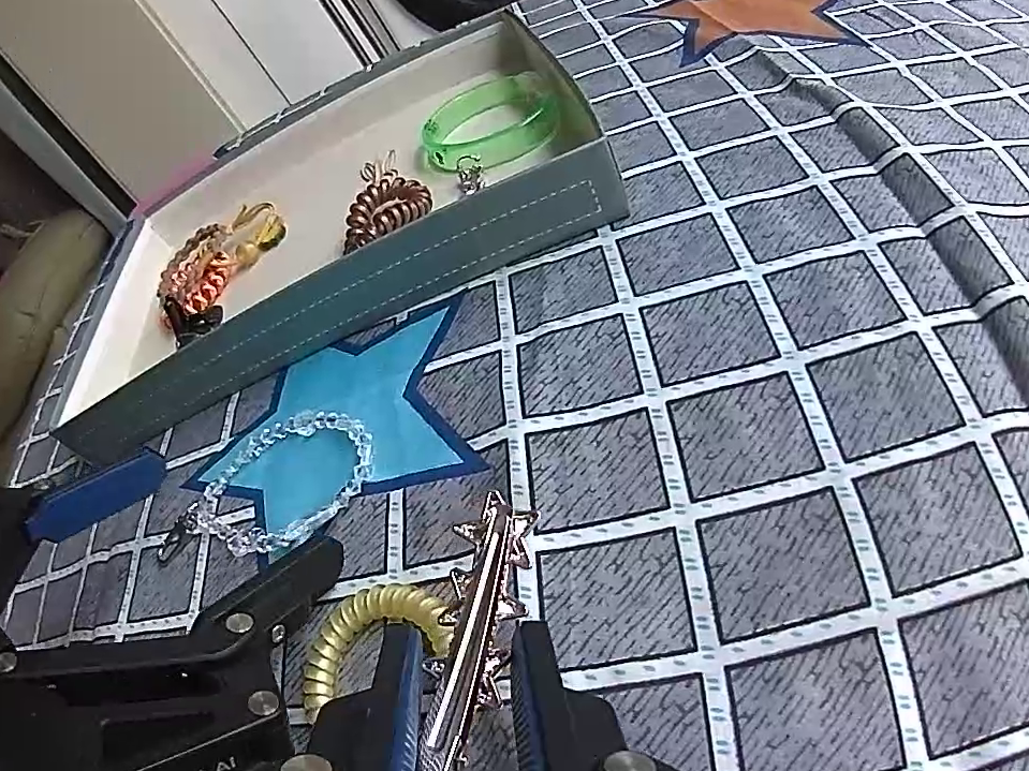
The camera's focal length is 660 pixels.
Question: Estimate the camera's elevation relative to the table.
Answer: 15.3 cm

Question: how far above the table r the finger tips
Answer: 3.7 cm

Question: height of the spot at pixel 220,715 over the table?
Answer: 5.2 cm

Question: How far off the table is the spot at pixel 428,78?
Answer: 1.5 cm

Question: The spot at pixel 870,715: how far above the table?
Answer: 0.0 cm

